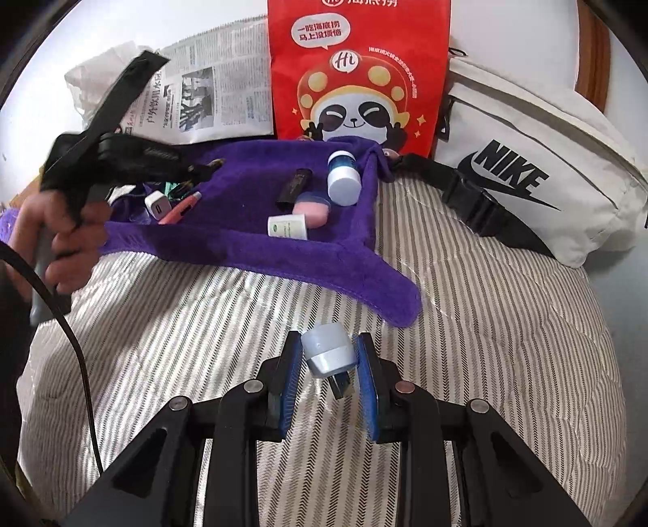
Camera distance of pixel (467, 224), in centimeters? 25.1
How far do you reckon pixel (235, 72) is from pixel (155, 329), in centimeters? 34.5
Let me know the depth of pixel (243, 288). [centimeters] 19.6
